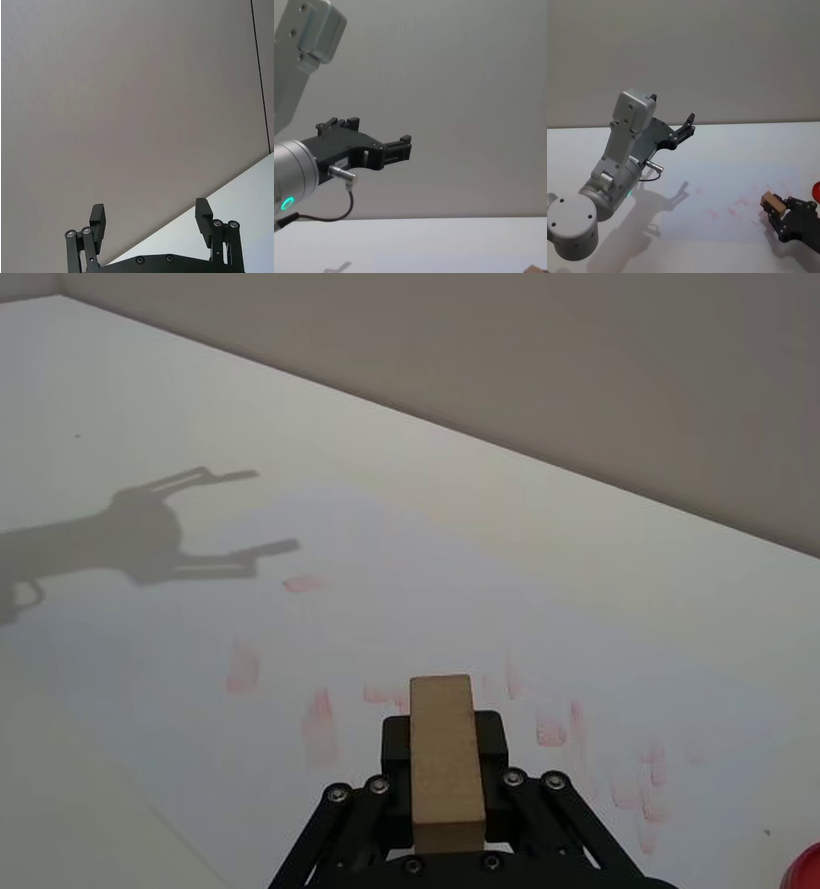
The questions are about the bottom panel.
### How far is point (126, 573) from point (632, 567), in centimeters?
27.0 cm.

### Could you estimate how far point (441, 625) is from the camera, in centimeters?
28.2 cm.

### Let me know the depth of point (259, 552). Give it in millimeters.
323 mm.

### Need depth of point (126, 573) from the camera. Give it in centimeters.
30.5 cm.

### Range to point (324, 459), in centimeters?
40.7 cm.

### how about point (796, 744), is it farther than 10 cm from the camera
Yes.

